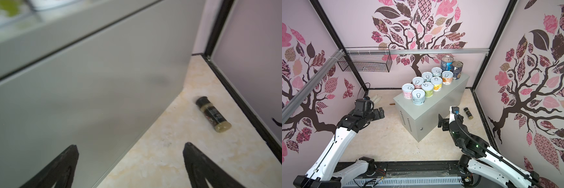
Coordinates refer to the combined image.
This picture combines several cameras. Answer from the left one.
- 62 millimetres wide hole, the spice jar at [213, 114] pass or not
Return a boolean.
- true
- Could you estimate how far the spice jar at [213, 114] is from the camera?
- about 333 millimetres
